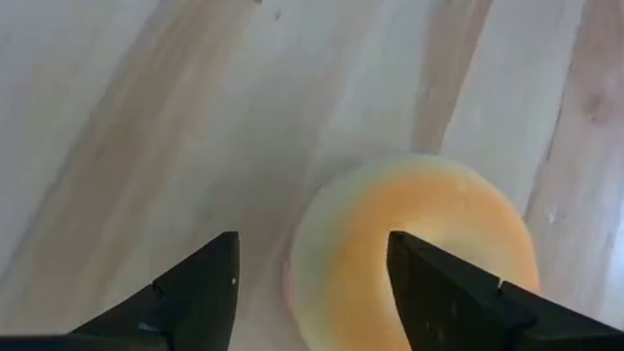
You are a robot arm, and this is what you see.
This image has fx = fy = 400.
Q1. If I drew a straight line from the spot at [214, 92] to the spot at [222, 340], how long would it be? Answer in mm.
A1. I get 89 mm.

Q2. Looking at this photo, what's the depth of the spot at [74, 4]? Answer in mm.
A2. Its depth is about 135 mm.

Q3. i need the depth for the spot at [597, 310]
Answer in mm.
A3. I'd say 163 mm.

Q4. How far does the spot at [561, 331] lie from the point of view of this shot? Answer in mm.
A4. It's about 61 mm away.

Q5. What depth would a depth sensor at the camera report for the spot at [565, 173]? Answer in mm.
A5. I'd say 172 mm.

